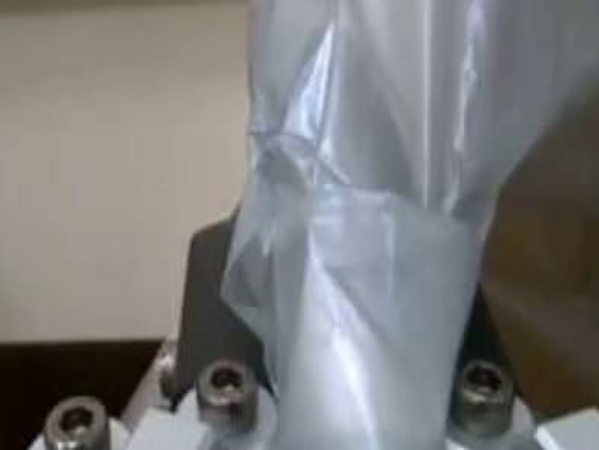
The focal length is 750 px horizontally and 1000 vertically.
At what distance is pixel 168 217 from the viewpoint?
35.5 cm

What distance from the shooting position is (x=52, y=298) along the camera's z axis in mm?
369

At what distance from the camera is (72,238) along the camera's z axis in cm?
35.9

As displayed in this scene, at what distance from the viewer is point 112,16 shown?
324 mm

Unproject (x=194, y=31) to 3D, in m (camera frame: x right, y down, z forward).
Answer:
(-0.047, -0.064, 0.327)

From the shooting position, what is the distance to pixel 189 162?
34.7 centimetres

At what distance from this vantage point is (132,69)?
0.33 meters

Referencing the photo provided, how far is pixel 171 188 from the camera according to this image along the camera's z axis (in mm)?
351

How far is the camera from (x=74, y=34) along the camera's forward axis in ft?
1.07

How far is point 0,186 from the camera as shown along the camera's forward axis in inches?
13.82
